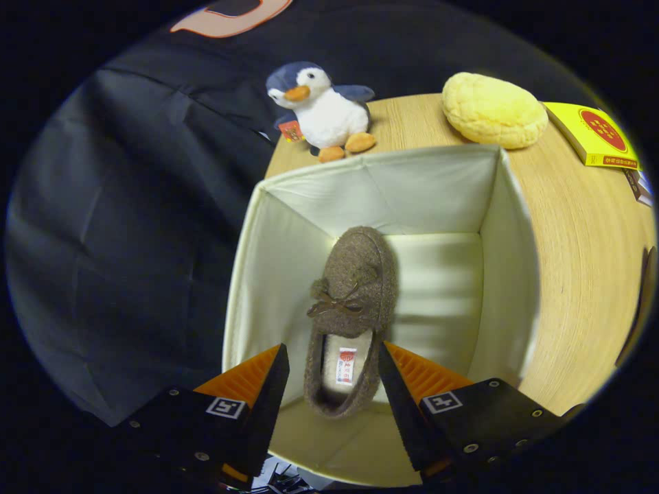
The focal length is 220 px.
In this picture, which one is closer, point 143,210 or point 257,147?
point 143,210

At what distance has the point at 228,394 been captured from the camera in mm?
70

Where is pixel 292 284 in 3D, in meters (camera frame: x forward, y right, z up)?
(0.216, -0.037, -0.042)

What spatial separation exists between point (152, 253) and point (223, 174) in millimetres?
390

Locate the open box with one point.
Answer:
[506, 274]

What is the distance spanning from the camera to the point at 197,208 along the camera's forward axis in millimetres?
673

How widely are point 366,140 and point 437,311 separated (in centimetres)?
32.6

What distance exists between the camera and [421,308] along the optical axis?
23.7 centimetres

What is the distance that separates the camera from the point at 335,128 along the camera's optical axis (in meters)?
0.327

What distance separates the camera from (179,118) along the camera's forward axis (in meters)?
0.524

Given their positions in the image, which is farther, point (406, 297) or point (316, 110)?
point (316, 110)

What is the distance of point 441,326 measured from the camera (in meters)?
0.218

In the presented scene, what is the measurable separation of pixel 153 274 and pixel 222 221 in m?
0.330

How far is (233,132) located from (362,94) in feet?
1.961

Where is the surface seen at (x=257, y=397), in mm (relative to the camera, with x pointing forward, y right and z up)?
(72, -31, -73)

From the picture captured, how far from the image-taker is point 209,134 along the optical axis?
0.621 m

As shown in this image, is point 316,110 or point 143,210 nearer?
point 316,110

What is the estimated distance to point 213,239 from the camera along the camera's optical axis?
2.310ft
